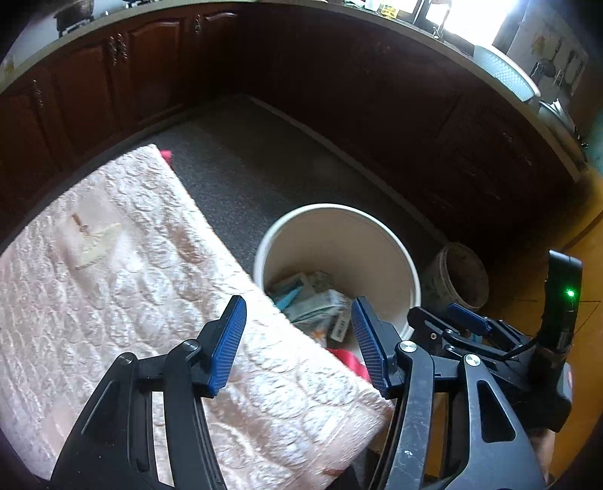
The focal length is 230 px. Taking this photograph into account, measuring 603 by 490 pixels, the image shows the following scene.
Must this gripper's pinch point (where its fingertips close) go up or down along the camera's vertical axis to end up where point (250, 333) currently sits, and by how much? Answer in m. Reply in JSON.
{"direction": "down", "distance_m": 0.031}

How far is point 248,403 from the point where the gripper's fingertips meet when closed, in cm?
8.1

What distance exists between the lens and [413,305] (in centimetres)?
34.6

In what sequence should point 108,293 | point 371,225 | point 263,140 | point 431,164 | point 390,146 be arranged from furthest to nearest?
1. point 263,140
2. point 390,146
3. point 431,164
4. point 371,225
5. point 108,293

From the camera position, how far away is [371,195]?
110.6 cm

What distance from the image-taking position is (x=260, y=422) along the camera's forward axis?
123mm

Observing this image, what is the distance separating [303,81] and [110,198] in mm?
1182

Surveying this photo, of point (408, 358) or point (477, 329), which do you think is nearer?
point (408, 358)

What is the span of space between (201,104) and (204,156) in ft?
1.54

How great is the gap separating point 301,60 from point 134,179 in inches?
45.21

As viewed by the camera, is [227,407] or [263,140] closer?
[227,407]

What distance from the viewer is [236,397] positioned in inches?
5.34

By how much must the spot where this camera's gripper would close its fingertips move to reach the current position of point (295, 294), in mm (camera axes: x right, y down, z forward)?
(-7, 66, 351)

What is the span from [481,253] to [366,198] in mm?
665

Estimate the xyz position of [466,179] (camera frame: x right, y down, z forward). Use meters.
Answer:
(0.712, -0.285, 0.766)

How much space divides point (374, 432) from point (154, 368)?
0.15 metres

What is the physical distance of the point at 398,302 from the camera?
0.39m

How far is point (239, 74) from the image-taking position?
1.17 m

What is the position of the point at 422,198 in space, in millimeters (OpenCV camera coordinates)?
(597, -232, 991)

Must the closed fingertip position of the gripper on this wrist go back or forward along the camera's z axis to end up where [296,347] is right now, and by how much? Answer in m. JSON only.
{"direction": "forward", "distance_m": 0.030}

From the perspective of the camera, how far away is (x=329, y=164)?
1.16 meters

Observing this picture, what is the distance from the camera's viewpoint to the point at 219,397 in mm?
138

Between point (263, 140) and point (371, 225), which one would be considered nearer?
point (371, 225)

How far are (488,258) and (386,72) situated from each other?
3.207ft

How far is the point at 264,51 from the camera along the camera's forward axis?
1.00 meters

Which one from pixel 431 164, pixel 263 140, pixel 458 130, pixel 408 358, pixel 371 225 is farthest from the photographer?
pixel 263 140

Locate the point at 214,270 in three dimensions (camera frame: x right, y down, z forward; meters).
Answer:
(-0.074, 0.021, 0.195)
